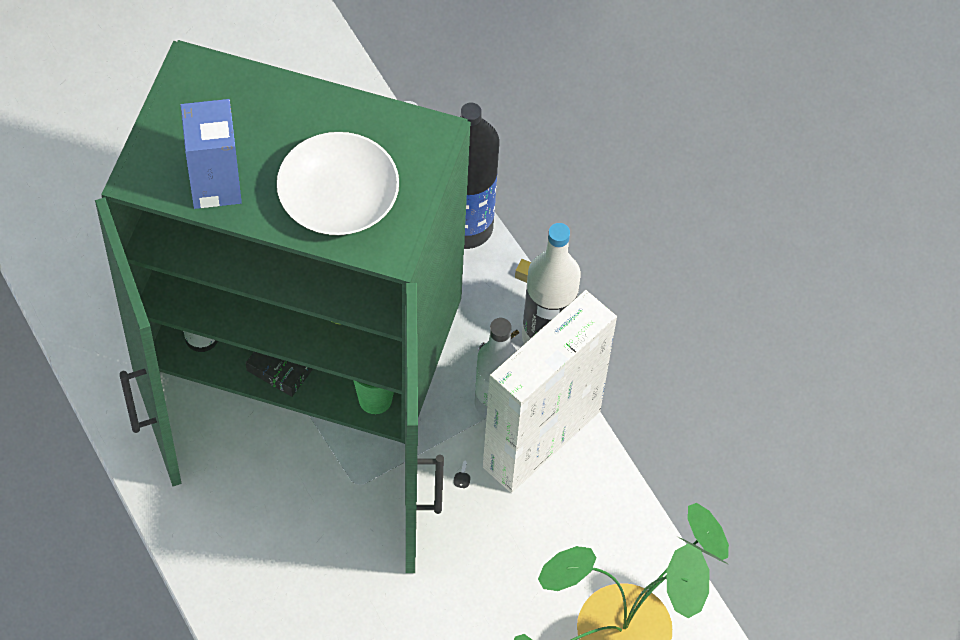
Input: What is the depth value of point (57, 324)?
[1] 7.36m [2] 35.59m [3] 3.35m [4] 16.19m
Output: [3] 3.35m
Input: Tell me the distance from the camera to the box near (211, 153).
[1] 4.10m [2] 1.90m [3] 2.79m [4] 1.29m
Output: [3] 2.79m
Input: Estimate how far from the lens point (126, 501) is.
[1] 1.76m [2] 5.86m [3] 3.21m
Output: [3] 3.21m
